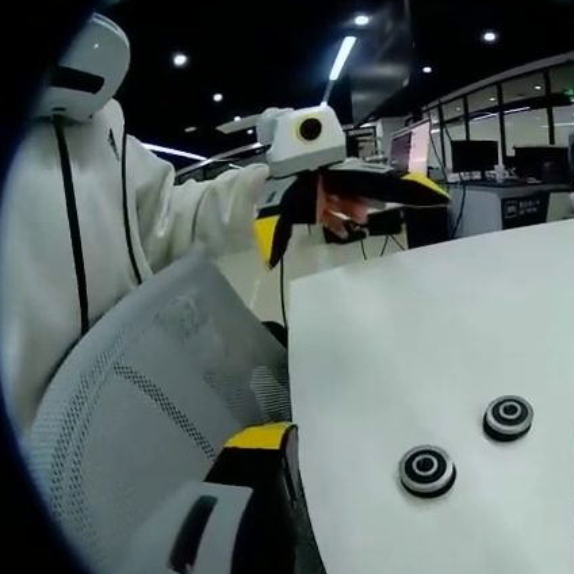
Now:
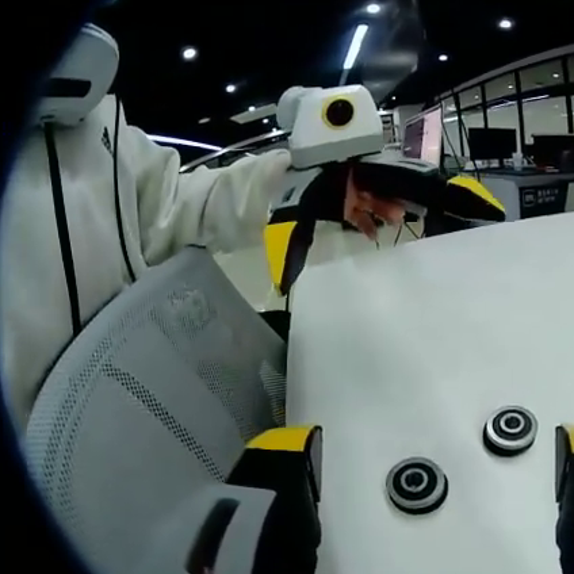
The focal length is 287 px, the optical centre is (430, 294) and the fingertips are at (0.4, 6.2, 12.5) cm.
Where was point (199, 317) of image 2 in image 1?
[205, 318]
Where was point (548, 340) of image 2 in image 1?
[537, 339]
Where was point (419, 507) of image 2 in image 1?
[430, 491]
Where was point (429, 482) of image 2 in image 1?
[439, 467]
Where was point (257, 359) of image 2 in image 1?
[256, 362]
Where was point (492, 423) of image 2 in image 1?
[491, 410]
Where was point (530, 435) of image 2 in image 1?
[526, 420]
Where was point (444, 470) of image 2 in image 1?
[451, 456]
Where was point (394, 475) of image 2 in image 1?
[406, 462]
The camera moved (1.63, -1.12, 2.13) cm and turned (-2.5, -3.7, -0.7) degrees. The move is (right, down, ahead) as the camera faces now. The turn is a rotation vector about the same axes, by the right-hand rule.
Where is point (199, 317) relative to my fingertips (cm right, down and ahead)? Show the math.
Match in image 1: (205, 318)
Lens distortion: too large to triangulate
Depth by eye ~ 22.2 cm
Right of the camera ~ -23.5 cm
Down from the camera ~ 2.4 cm
From the fingertips = (right, down, depth) - fingertips = (-23.5, 2.4, 22.2) - (0.4, 6.2, 12.5) = (-23.9, -3.8, 9.7) cm
Between the fingers? no
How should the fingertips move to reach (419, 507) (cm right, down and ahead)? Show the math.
Match in image 1: (430, 491)
Lens distortion: too large to triangulate
Depth by eye ~ 15.3 cm
Right of the camera ~ -0.7 cm
Down from the camera ~ 14.3 cm
From the fingertips = (right, down, depth) - fingertips = (-0.7, 14.3, 15.3) - (0.4, 6.2, 12.5) = (-1.1, 8.1, 2.8) cm
Between the fingers? no
